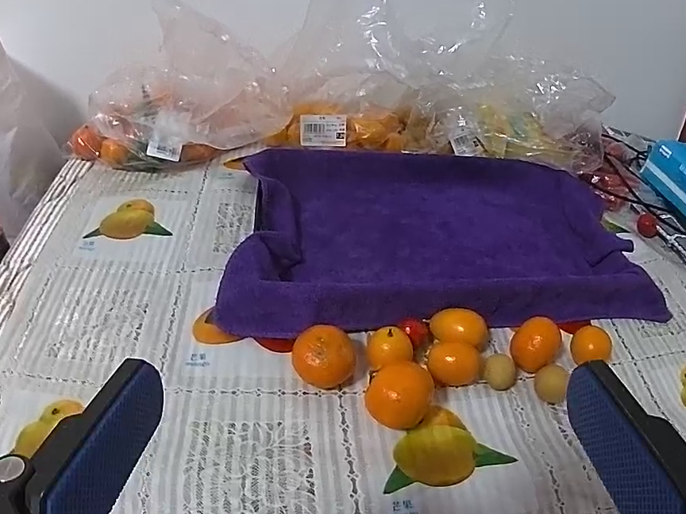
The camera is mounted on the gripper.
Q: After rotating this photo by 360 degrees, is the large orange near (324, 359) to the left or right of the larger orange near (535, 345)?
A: left
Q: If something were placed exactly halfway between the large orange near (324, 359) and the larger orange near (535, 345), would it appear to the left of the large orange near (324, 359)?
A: no
